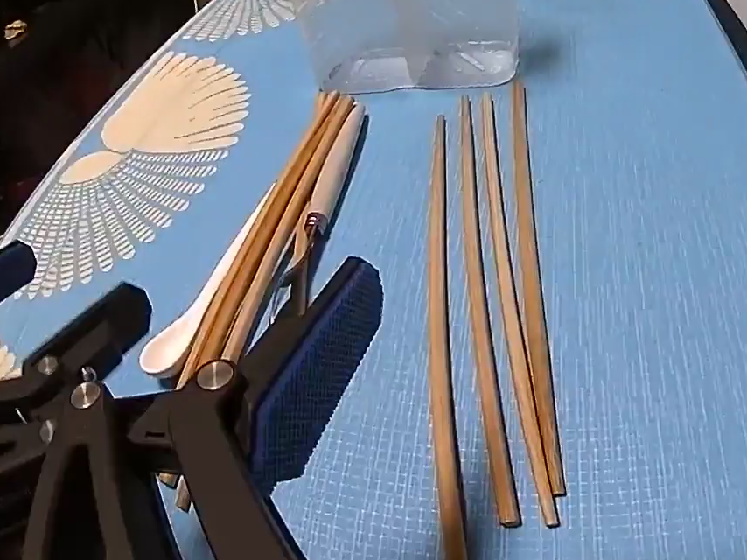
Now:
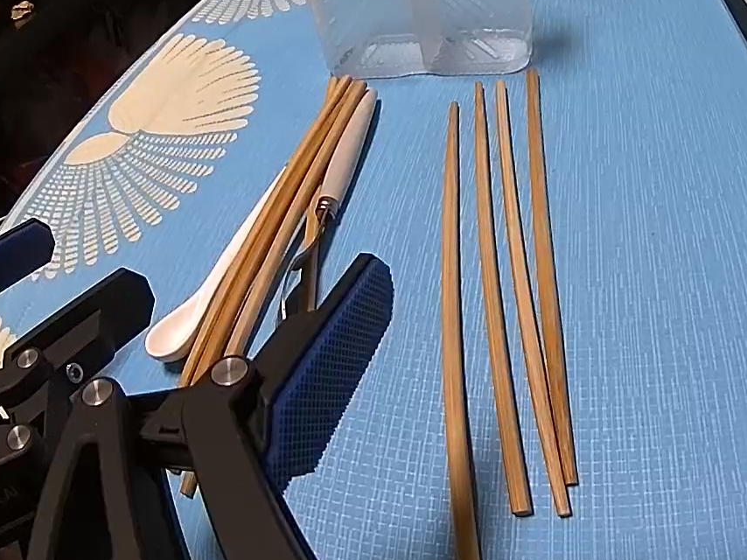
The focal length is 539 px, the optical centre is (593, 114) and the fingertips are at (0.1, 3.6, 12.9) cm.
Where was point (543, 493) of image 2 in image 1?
[531, 504]
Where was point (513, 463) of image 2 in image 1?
[500, 474]
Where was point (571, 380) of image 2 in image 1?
[557, 391]
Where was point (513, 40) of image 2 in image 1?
[499, 52]
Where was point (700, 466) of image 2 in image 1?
[687, 475]
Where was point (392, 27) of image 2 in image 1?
[380, 41]
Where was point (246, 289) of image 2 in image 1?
[237, 305]
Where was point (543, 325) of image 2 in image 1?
[529, 336]
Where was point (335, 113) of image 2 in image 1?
[323, 128]
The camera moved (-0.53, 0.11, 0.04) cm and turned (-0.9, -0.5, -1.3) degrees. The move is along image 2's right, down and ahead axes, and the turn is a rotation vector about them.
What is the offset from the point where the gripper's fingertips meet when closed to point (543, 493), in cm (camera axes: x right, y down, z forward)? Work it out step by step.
Same point in image 1: (531, 504)
Lens distortion: too large to triangulate
Depth ~ 13.7 cm
Right of the camera ~ -1.6 cm
Down from the camera ~ 11.8 cm
From the fingertips = (right, down, depth) - fingertips = (-1.6, 11.8, 13.7) - (0.1, 3.6, 12.9) = (-1.7, 8.2, 0.8) cm
Between the fingers? no
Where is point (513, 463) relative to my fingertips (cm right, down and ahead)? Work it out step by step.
Same point in image 1: (500, 474)
Lens distortion: too large to triangulate
Depth ~ 14.3 cm
Right of the camera ~ -2.6 cm
Down from the camera ~ 11.0 cm
From the fingertips = (right, down, depth) - fingertips = (-2.6, 11.0, 14.3) - (0.1, 3.6, 12.9) = (-2.7, 7.4, 1.4) cm
Between the fingers? no
